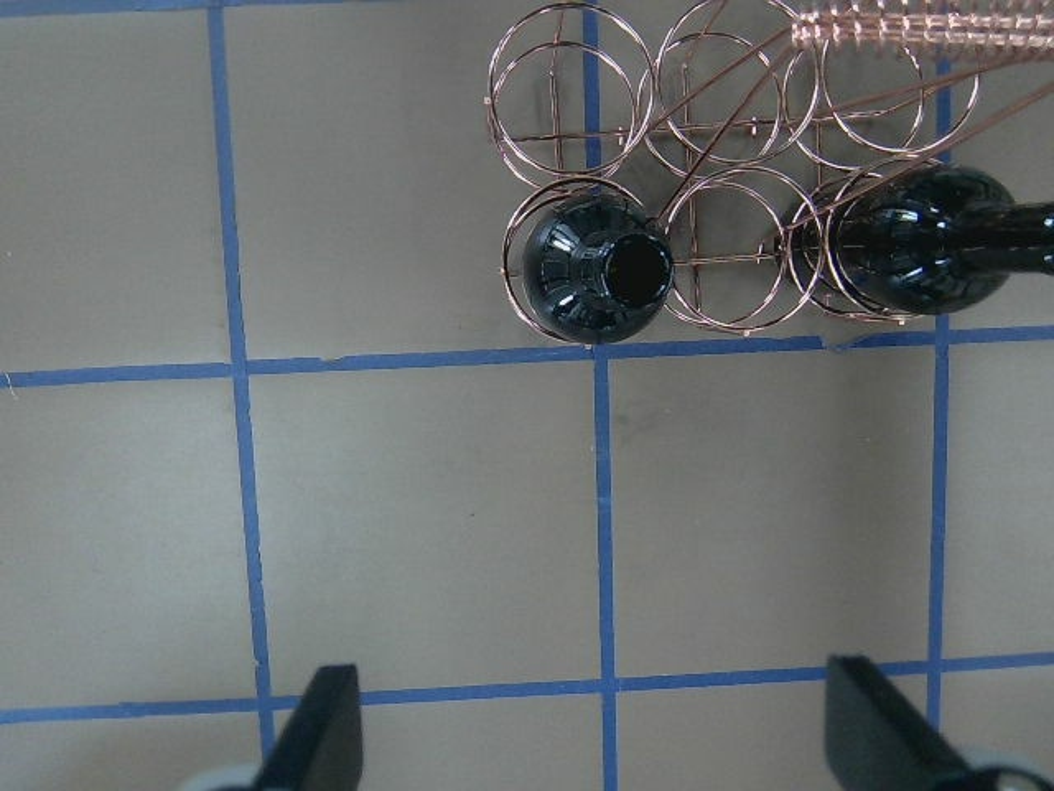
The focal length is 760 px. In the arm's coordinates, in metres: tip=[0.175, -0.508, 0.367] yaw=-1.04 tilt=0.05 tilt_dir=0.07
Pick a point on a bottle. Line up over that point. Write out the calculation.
Bottle: pixel (598, 262)
Going straight down, the gripper lands at: (538, 453)
Error right in the image ≈ 0.016 m
Error up in the image ≈ 0.100 m
Image right, in the arm's axes = (cos(yaw), sin(yaw)) = (cos(-1.04), sin(-1.04)) = (0.506, -0.862)
Image up, in the arm's axes = (-sin(yaw), cos(yaw)) = (0.862, 0.506)
Move = error right · image right + error up · image up = 0.016 · (0.506, -0.862) + 0.100 · (0.862, 0.506) = (0.094, 0.037) m
Target = tip + move = (0.175, -0.508) + (0.094, 0.037) = (0.269, -0.471) m
Distance to move = √(0.094² + 0.037²) = 0.101 m
Lined up already (within 0.02 m)? 0.101 ≥ 0.02, so no
